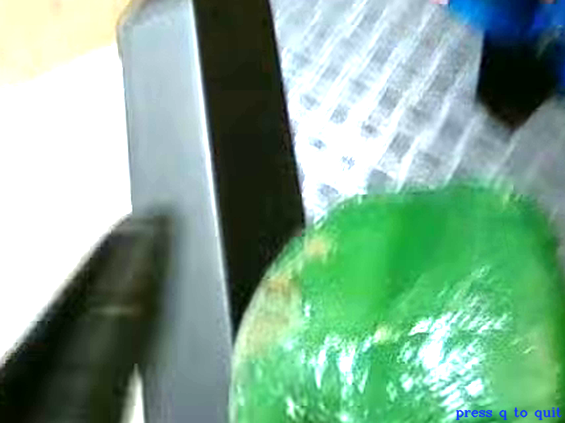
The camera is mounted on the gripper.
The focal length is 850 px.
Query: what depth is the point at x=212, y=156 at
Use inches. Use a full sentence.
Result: The camera's distance to the point at x=212, y=156 comes out to 8.8 in.
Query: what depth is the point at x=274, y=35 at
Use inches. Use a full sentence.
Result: The point at x=274, y=35 appears at a camera distance of 10.3 in.
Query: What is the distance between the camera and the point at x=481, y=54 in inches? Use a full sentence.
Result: The distance between the lens and the point at x=481, y=54 is 9.1 in.
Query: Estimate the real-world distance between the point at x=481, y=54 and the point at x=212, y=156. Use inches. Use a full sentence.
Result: The real-world distance between the point at x=481, y=54 and the point at x=212, y=156 is approximately 3.1 in.
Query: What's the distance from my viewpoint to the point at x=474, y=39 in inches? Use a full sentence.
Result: Along the camera's viewing axis, the point at x=474, y=39 is 9.2 in out.
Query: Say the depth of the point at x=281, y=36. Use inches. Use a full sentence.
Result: The camera's distance to the point at x=281, y=36 comes out to 10.1 in.
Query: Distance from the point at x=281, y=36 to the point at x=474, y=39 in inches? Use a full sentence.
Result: distance from the point at x=474, y=39 to the point at x=281, y=36 is roughly 2.3 in
